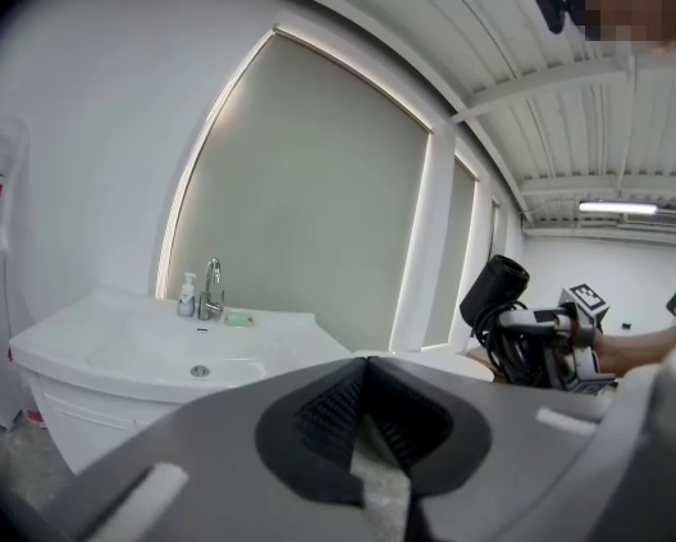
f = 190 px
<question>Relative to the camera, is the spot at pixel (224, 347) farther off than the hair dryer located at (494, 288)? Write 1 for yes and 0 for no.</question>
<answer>1</answer>
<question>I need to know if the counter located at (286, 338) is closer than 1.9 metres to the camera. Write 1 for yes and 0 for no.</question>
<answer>1</answer>
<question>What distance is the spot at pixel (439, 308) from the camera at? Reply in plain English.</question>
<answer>The depth is 1.82 metres.</answer>
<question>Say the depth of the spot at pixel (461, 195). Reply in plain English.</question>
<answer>The camera is 1.84 metres from the spot at pixel (461, 195).</answer>
